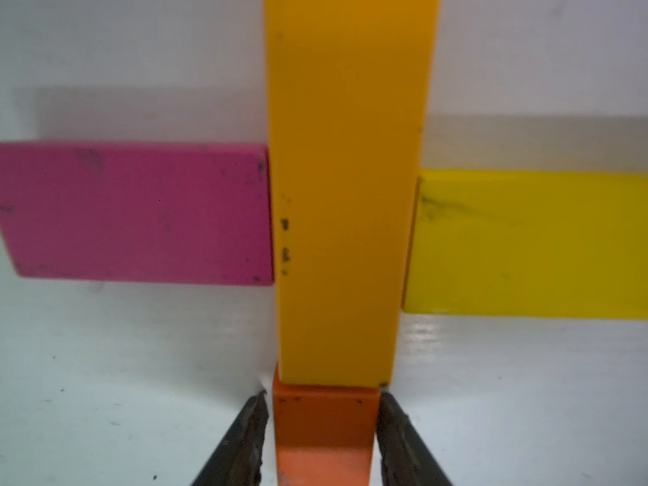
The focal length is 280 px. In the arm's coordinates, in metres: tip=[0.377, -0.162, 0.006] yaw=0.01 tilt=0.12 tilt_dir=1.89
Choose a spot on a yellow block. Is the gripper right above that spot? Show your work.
Yellow block: at (556, 249)
Spot straight below the gripper: (322, 408)
Error right in the picture ≈ 0.050 m
Error up in the picture ≈ 0.060 m
Picture right, in the arm's axes = (cos(yaw), sin(yaw)) = (cos(0.01), sin(0.01)) = (1.000, 0.010)
Picture up, in the arm's axes = (-sin(yaw), cos(yaw)) = (-0.010, 1.000)
Move = error right × picture right + error up × picture up = 0.050 × (1.000, 0.010) + 0.060 × (-0.010, 1.000) = (0.049, 0.060) m
Target = tip + move = (0.377, -0.162) + (0.049, 0.060) = (0.426, -0.102) m
Distance to move = √(0.049² + 0.060²) = 0.077 m
Lined up (within 0.02 m)? 0.077 ≥ 0.02, so no
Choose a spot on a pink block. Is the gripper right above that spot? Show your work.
Pink block: at (131, 213)
Spot straight below the gripper: (322, 408)
Error right in the picture ≈ -0.039 m
Error up in the picture ≈ 0.066 m
Picture right, in the arm's axes = (cos(yaw), sin(yaw)) = (cos(0.01), sin(0.01)) = (1.000, 0.010)
Picture up, in the arm's axes = (-sin(yaw), cos(yaw)) = (-0.010, 1.000)
Move = error right × picture right + error up × picture up = -0.039 × (1.000, 0.010) + 0.066 × (-0.010, 1.000) = (-0.040, 0.066) m
Target = tip + move = (0.377, -0.162) + (-0.040, 0.066) = (0.337, -0.096) m
Distance to move = √((-0.040)² + 0.066²) = 0.077 m
Lined up (within 0.02 m)? 0.077 ≥ 0.02, so no
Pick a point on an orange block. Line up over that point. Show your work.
Orange block: at (324, 440)
Spot straight below the gripper: (322, 408)
Error right in the picture ≈ 0.001 m
Error up in the picture ≈ 0.006 m (measured parallel to the ground, though from here the point appears below the landing spot)
Picture right, in the arm's axes = (cos(yaw), sin(yaw)) = (cos(0.01), sin(0.01)) = (1.000, 0.010)
Picture up, in the arm's axes = (-sin(yaw), cos(yaw)) = (-0.010, 1.000)
Move = error right × picture right + error up × picture up = 0.001 × (1.000, 0.010) + 0.006 × (-0.010, 1.000) = (0.001, 0.006) m
Target = tip + move = (0.377, -0.162) + (0.001, 0.006) = (0.378, -0.156) m
Distance to move = √(0.001² + 0.006²) = 0.006 m
Lined up before the move (within 0.02 m)? 0.006 < 0.02, so yes
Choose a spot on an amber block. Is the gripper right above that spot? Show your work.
Amber block: at (345, 196)
Spot straight below the gripper: (322, 408)
Error right in the picture ≈ 0.005 m
Error up in the picture ≈ 0.070 m
Picture right, in the arm's axes = (cos(yaw), sin(yaw)) = (cos(0.01), sin(0.01)) = (1.000, 0.010)
Picture up, in the arm's axes = (-sin(yaw), cos(yaw)) = (-0.010, 1.000)
Move = error right × picture right + error up × picture up = 0.005 × (1.000, 0.010) + 0.070 × (-0.010, 1.000) = (0.004, 0.070) m
Target = tip + move = (0.377, -0.162) + (0.004, 0.070) = (0.381, -0.092) m
Distance to move = √(0.004² + 0.070²) = 0.070 m
Lined up (within 0.02 m)? 0.070 ≥ 0.02, so no
